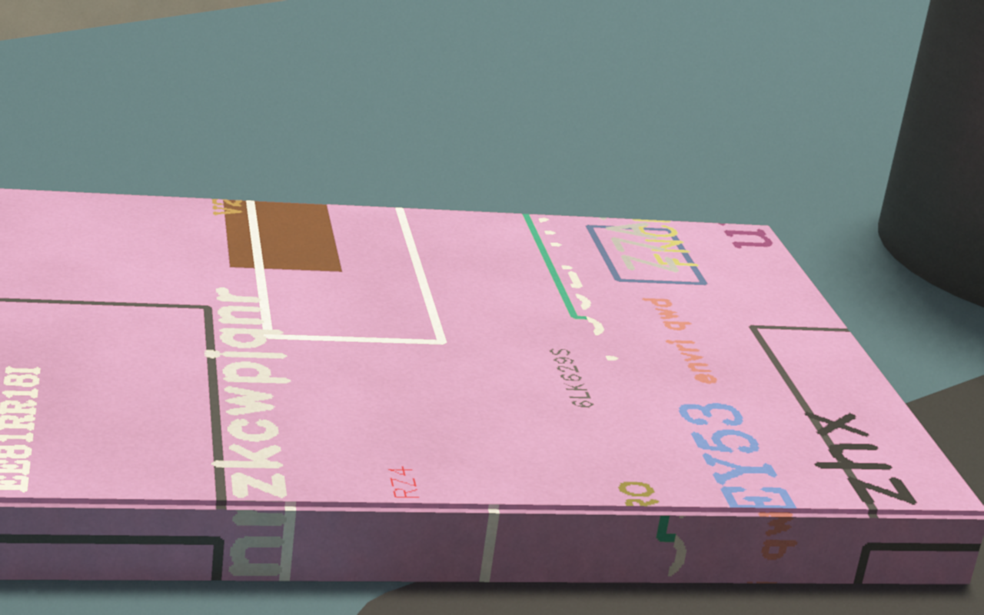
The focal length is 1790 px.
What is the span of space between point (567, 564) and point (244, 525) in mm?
52

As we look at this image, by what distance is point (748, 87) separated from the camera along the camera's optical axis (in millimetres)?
536

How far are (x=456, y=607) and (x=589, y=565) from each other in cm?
2.3

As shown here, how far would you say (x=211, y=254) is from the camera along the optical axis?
0.347 m

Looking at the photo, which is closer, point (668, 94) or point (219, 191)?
point (219, 191)

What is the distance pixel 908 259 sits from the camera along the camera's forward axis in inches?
16.59

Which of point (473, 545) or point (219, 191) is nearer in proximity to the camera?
point (473, 545)

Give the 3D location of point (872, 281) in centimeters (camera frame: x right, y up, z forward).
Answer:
(8.8, 0.6, 41.3)

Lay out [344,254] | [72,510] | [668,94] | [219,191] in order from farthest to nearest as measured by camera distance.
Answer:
1. [668,94]
2. [219,191]
3. [344,254]
4. [72,510]

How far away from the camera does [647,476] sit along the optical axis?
0.955 feet

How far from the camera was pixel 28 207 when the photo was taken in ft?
1.170

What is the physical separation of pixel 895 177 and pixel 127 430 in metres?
0.218

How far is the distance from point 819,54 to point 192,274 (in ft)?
0.979

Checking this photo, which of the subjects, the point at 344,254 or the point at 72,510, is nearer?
the point at 72,510

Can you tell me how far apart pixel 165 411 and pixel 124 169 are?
14.0 cm

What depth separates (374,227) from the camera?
1.213ft

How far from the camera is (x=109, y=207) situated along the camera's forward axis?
362mm

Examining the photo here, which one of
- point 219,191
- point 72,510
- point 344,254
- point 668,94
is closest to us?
point 72,510

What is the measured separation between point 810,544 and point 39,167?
210mm

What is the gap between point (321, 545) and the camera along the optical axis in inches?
10.80

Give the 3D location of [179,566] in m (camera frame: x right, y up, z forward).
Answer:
(-0.047, -0.039, 0.271)

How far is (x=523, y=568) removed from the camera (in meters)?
0.283

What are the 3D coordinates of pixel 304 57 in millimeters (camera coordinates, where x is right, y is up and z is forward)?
(-53, 71, 510)
